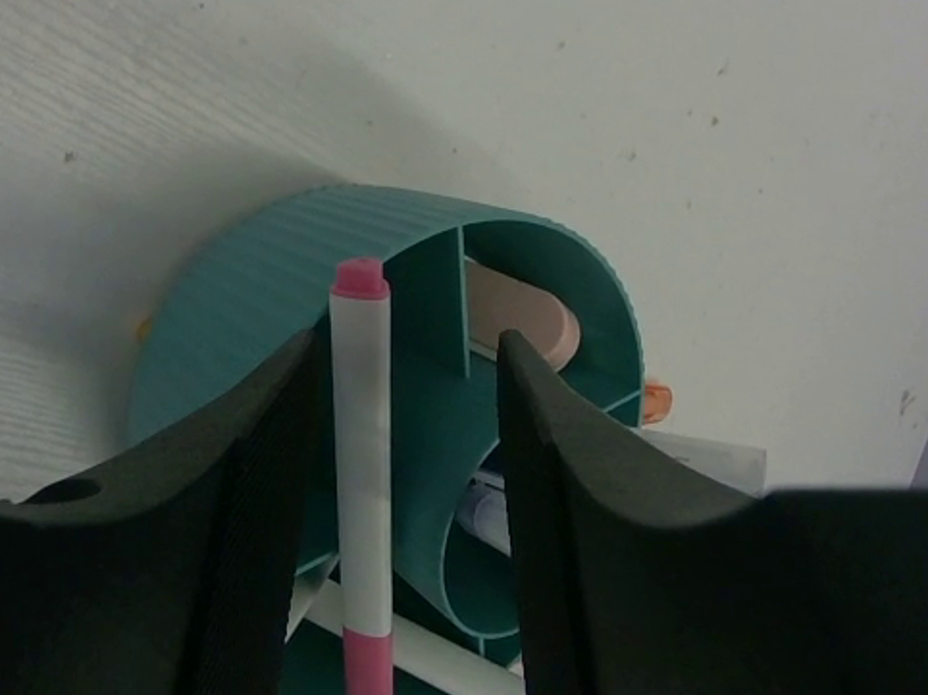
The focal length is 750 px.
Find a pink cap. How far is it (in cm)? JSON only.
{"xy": [359, 276], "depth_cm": 16.1}
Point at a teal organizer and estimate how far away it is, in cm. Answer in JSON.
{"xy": [257, 285], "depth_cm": 19.6}
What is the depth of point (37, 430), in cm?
22.4
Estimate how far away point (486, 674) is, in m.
0.217
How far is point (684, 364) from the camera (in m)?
0.438
